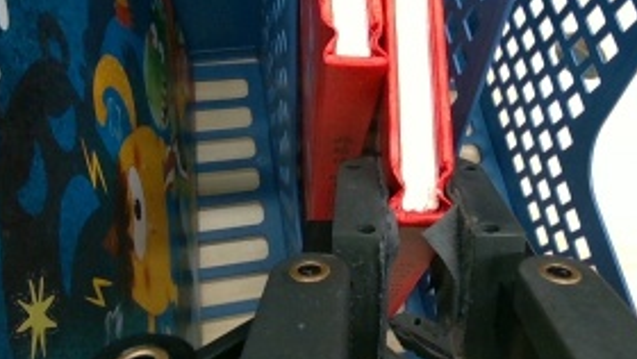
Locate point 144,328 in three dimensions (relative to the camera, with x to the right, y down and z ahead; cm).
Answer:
(-6.5, 5.6, 19.3)

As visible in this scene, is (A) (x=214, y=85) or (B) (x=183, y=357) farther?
(A) (x=214, y=85)

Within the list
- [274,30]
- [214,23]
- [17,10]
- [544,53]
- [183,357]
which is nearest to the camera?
[183,357]

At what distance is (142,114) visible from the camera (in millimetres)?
214

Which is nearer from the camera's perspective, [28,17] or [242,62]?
[28,17]

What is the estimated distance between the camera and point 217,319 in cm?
30.7

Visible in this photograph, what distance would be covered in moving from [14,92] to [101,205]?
5.3 cm

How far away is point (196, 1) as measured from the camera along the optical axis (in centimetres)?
31.4

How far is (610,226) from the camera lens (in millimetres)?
353

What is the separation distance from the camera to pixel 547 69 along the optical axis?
288 mm

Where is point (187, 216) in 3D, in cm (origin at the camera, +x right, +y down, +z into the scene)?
(-7.4, 2.1, 29.2)

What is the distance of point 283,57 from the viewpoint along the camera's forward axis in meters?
0.23

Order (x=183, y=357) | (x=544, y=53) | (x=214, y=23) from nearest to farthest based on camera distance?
(x=183, y=357)
(x=544, y=53)
(x=214, y=23)

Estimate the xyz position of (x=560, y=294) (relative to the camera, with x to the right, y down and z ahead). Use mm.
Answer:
(34, 16, 66)

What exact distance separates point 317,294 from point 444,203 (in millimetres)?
35

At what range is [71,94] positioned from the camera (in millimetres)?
146

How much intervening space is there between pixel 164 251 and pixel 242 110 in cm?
15.1

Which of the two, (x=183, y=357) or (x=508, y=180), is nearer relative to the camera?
(x=183, y=357)

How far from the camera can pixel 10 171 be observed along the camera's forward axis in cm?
11.2

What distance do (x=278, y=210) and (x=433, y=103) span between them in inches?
9.74

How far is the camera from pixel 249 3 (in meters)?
0.32

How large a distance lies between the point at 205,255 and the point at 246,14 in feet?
0.53

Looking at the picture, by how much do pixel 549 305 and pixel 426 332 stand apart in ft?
0.44
